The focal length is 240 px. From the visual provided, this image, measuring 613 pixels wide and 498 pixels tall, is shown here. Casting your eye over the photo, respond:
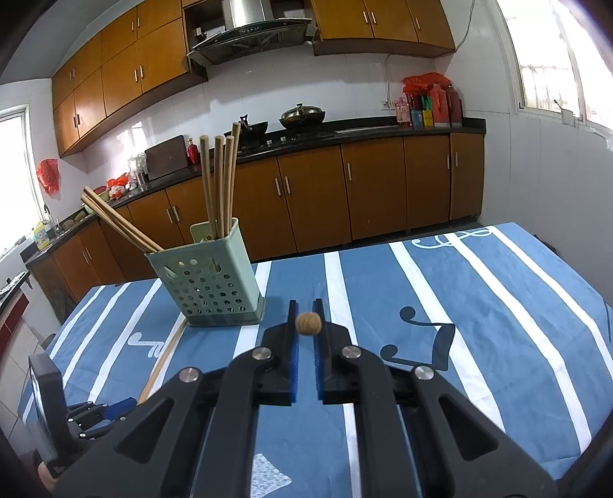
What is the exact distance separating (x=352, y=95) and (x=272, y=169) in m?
1.005

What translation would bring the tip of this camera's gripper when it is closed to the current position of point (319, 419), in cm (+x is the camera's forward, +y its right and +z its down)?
(6.0, 1.3, 13.2)

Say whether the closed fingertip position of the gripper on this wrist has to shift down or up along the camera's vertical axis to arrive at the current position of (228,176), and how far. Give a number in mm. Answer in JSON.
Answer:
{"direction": "up", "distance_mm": 103}

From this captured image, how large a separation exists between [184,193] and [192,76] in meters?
0.902

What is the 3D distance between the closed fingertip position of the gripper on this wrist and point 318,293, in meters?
0.234

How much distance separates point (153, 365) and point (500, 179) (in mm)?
2026

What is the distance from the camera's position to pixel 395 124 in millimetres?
1698

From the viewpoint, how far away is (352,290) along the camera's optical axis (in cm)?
35.4

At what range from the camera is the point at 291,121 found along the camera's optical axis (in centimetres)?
138.4

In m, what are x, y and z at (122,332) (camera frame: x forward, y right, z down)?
(0.330, -0.354, 0.160)

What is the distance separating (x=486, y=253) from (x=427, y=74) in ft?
6.307

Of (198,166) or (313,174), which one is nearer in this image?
(313,174)

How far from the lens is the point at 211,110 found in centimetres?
156.1

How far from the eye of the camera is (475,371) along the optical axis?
18.5 centimetres

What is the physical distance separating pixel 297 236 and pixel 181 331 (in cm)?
125.6

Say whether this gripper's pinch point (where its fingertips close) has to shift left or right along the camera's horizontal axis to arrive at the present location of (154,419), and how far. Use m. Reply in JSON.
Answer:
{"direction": "left", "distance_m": 0.042}

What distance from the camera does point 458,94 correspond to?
132.0 centimetres

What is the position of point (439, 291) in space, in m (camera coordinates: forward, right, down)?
(0.310, 0.201, 0.063)

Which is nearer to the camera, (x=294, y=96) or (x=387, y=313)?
(x=387, y=313)

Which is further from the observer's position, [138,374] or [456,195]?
[456,195]

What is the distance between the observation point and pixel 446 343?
0.759ft

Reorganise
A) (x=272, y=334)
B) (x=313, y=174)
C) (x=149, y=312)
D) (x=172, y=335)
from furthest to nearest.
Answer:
(x=313, y=174), (x=149, y=312), (x=172, y=335), (x=272, y=334)

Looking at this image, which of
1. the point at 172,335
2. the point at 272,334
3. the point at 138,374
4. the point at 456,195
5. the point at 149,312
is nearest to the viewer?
the point at 272,334

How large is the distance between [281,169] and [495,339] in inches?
51.99

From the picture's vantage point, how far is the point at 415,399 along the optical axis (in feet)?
0.174

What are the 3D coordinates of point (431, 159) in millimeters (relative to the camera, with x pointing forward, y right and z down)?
(1336, 840, -602)

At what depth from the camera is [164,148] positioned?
1.606 metres
